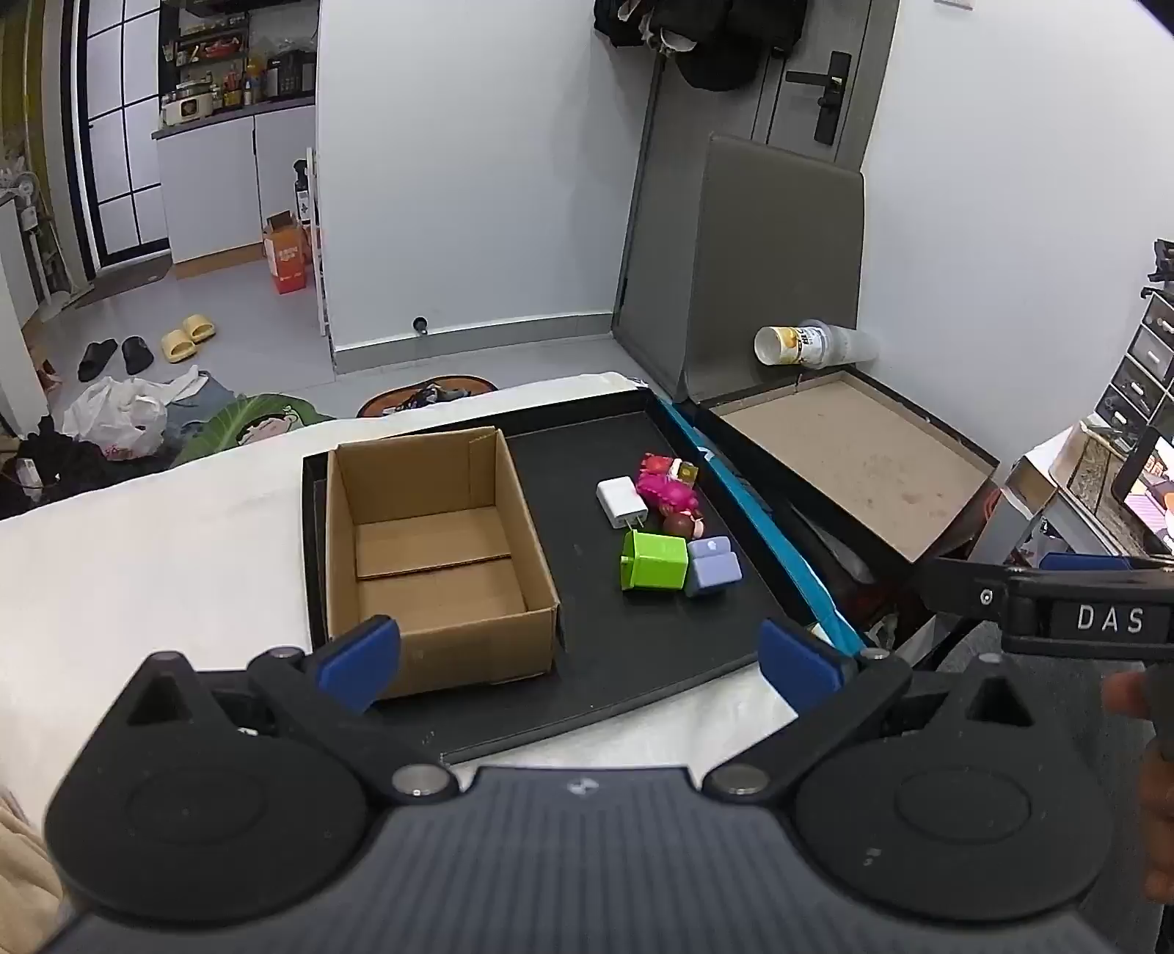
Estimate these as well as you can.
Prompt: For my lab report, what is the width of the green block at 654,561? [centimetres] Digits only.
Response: 6

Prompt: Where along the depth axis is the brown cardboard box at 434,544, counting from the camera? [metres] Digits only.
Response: 0.50

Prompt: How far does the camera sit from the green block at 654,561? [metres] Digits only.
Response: 0.47

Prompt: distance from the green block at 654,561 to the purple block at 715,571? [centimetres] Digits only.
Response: 6

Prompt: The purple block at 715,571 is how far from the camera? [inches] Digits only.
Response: 19

